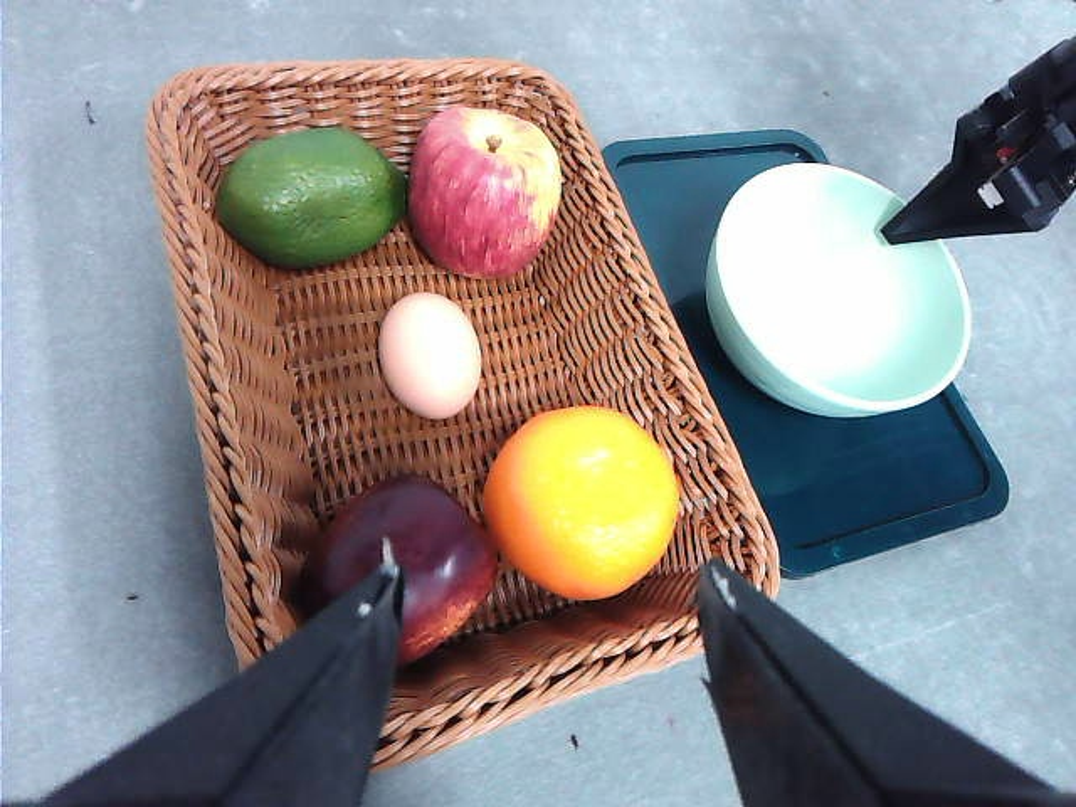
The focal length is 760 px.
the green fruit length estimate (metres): 0.08
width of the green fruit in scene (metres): 0.06
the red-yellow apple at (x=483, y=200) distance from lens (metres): 0.33
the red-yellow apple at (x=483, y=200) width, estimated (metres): 0.07
